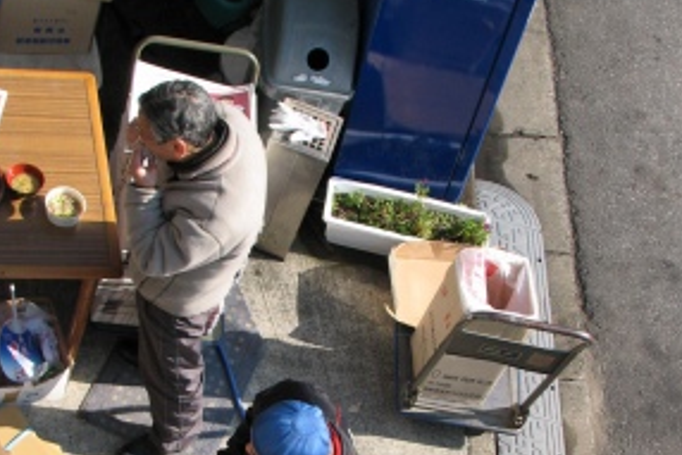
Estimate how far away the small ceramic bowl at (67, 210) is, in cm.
544.1
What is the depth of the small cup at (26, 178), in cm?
546.9
